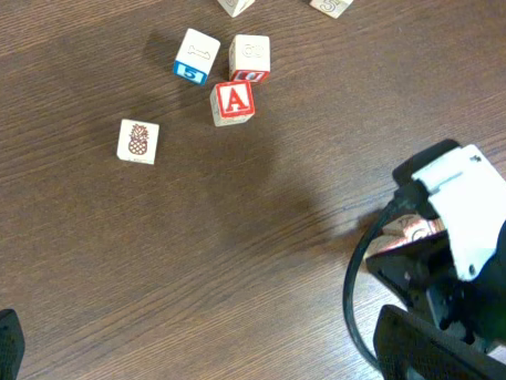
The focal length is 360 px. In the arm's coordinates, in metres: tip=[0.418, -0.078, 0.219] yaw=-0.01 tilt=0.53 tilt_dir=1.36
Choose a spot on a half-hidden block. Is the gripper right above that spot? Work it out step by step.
Half-hidden block: pixel (409, 230)
Where the gripper would land: (171, 254)
Gap right in the picture ≈ 0.210 m
Gap up in the picture ≈ 0.022 m
Picture right, in the arm's axes = (cos(yaw), sin(yaw)) = (cos(-0.01), sin(-0.01)) = (1.000, -0.010)
Picture up, in the arm's axes = (-sin(yaw), cos(yaw)) = (0.010, 1.000)
Move = gap right · picture right + gap up · picture up = 0.210 · (1.000, -0.010) + 0.022 · (0.010, 1.000) = (0.210, 0.020) m
Target = tip + move = (0.418, -0.078) + (0.210, 0.020) = (0.628, -0.058) m
Length of the move = √(0.210² + 0.020²) = 0.211 m
Lined up (within 0.02 m)? 0.211 ≥ 0.02, so no
